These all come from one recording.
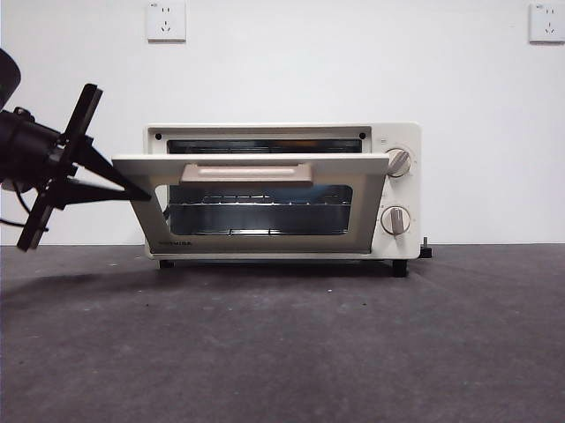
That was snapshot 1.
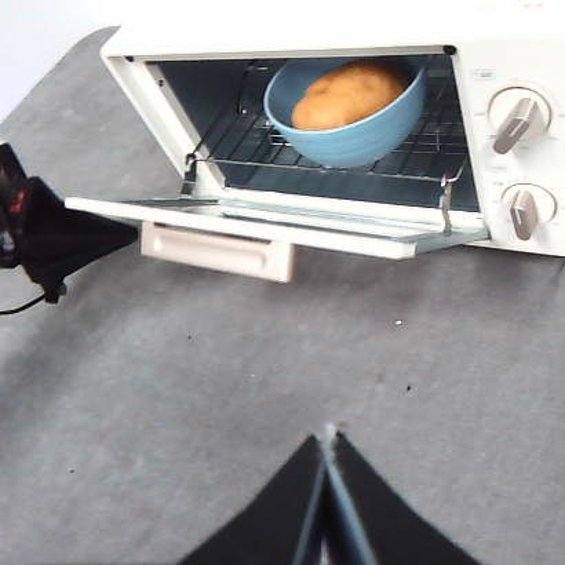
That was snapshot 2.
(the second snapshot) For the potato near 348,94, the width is 4.2cm.
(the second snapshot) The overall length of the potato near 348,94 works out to 8.6cm.
